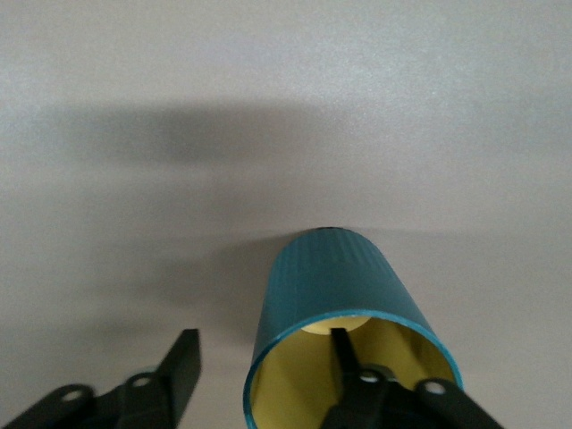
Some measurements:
Prompt: Locate the cup and estimate the distance from the camera (cm).
Response: (325, 277), 14cm

Prompt: is the spot at pixel (473, 131) closer than 10cm to the camera
Response: no

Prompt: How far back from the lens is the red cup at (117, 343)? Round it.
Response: There isn't a red cup in this view.

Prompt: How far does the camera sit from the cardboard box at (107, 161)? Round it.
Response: There isn't a cardboard box in this view.

